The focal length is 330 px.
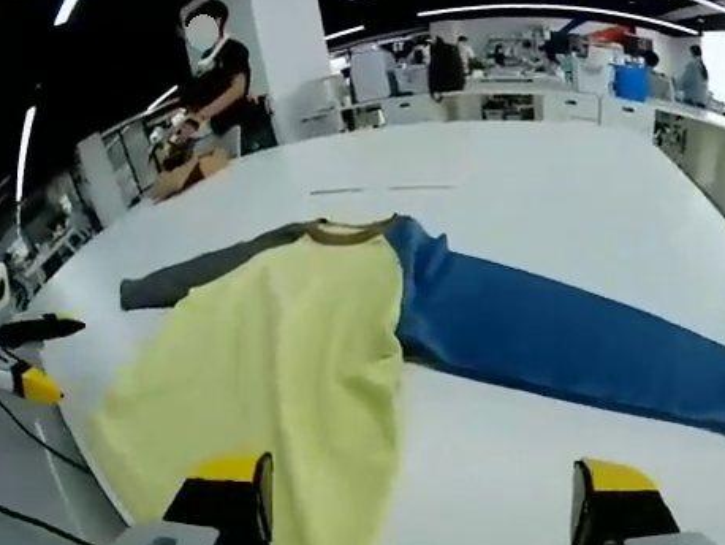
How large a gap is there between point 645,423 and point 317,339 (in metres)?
0.256

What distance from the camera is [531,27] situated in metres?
4.441

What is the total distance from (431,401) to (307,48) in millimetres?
3370

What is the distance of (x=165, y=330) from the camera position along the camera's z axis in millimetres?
363

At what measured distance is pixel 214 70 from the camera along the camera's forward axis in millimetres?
1318

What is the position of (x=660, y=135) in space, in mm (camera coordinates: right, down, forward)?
(3085, -1625, 2315)

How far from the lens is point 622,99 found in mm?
1446

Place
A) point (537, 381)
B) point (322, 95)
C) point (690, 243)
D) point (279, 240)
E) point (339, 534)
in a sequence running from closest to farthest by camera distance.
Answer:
point (339, 534)
point (537, 381)
point (690, 243)
point (279, 240)
point (322, 95)

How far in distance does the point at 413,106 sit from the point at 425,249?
7.038ft

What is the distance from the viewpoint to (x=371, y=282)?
327 mm

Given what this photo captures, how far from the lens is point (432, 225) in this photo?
0.412 meters

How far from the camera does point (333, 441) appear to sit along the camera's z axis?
0.633 feet

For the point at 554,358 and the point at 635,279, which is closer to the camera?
the point at 554,358

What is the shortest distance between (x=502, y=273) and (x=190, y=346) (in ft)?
1.077

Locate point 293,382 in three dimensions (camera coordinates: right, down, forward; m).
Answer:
(-0.053, 0.081, 0.239)

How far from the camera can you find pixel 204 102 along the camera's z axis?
4.508 feet

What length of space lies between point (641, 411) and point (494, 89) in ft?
7.950

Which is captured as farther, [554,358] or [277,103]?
[277,103]

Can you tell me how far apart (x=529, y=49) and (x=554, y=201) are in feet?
21.426

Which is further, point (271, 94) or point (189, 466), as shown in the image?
point (271, 94)

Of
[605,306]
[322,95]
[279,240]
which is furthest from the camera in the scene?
[322,95]

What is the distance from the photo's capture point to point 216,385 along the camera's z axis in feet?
0.874

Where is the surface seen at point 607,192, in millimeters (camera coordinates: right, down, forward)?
(360, -132, 398)
